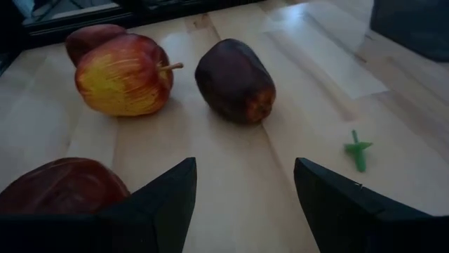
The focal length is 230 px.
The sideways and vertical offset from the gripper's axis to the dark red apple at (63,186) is 0.085 m to the left and 0.006 m down.
